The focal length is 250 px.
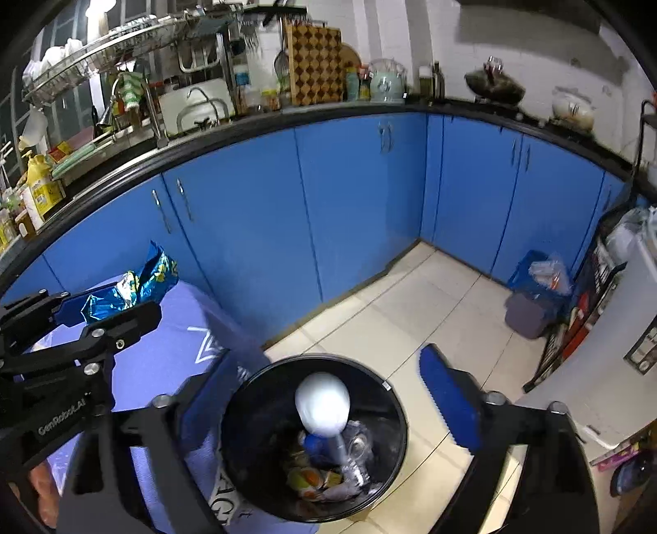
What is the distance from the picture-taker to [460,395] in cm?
7.1

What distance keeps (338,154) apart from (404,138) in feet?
1.19

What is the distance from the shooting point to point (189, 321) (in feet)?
0.97

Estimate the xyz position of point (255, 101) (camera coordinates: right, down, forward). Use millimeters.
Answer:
(-314, -765, 858)

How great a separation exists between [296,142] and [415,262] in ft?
2.94

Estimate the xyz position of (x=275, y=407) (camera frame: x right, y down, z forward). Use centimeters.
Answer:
(-8.6, 21.1, 37.0)

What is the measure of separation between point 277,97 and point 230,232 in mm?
731

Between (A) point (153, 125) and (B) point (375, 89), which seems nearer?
(A) point (153, 125)

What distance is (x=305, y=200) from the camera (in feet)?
2.45

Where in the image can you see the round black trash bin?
(314, 436)

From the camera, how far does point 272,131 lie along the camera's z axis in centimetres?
56.8

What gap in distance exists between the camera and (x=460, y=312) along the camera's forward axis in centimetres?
98.9

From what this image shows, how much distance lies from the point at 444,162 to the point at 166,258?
1191 millimetres

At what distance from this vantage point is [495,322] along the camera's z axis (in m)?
0.92

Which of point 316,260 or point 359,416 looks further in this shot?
point 316,260

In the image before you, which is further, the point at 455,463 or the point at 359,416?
the point at 455,463

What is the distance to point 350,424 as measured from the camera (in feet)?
1.42

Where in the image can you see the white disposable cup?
(322, 405)

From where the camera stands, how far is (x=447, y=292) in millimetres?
1087
